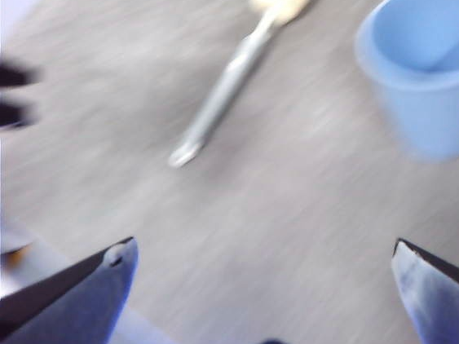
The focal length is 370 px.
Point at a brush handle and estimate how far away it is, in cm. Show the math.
Location: (249, 50)
Opposite edges: (178, 167), (271, 15)
Apparent size = sqrt((271 - 178)^2 + (167 - 15)^2) = 178 px
Real size ≈ 19.1 cm
Depth = focal length * real size / apparent size = 370 * 19.1 / 178 = 39.7 cm
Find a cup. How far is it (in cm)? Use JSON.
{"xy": [435, 46], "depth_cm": 25.1}
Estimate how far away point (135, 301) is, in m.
0.321
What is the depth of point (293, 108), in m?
0.353
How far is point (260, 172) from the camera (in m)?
0.333
